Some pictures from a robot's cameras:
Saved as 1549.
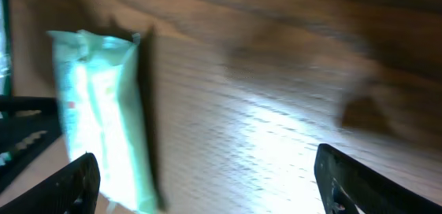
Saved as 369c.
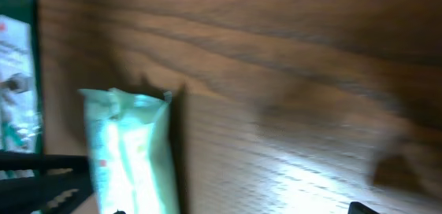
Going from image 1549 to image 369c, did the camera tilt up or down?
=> up
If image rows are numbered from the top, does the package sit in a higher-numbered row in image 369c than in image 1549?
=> yes
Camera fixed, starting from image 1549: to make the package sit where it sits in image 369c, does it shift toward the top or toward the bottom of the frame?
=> toward the bottom
